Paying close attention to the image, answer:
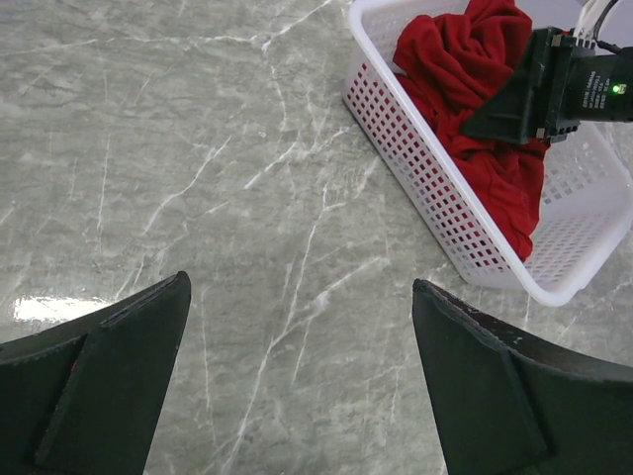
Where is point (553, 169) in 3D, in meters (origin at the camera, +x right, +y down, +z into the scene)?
(0.316, -0.093, 0.508)

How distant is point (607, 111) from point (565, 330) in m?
0.285

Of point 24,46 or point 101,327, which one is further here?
point 24,46

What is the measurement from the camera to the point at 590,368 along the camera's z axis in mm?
68

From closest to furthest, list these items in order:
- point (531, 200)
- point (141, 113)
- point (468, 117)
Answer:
1. point (141, 113)
2. point (468, 117)
3. point (531, 200)

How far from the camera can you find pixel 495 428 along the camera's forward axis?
0.081 m

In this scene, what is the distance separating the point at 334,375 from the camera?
0.353m

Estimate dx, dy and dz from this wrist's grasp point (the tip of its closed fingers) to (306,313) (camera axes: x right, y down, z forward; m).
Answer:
(-0.002, 0.050, 0.211)

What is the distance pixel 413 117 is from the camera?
34.6 centimetres

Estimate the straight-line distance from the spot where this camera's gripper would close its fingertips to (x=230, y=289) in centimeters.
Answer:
20.4

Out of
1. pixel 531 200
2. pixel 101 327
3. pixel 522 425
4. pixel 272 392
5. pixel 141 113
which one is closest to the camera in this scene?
pixel 522 425

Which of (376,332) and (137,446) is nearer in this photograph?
(137,446)

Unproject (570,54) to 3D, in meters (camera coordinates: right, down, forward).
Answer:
(0.221, -0.160, 0.331)

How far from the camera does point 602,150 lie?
46.5 centimetres

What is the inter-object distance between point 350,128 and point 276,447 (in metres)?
0.339

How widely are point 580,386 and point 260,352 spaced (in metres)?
0.300

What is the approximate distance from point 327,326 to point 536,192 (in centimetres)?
33.4

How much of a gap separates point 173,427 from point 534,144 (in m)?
0.486

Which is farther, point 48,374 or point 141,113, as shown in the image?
point 141,113

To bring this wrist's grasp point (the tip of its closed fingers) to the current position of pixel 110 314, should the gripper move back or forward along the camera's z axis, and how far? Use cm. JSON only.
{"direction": "back", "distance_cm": 4.7}

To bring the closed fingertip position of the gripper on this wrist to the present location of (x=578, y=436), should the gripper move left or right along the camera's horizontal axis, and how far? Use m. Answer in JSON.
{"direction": "right", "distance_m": 0.045}

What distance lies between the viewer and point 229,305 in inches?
13.19

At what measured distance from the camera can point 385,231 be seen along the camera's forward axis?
426 millimetres

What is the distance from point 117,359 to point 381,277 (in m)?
0.331

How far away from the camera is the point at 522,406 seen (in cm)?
7.0

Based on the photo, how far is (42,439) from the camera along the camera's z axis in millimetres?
71

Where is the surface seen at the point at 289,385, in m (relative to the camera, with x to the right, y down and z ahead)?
(-0.022, 0.126, 0.334)
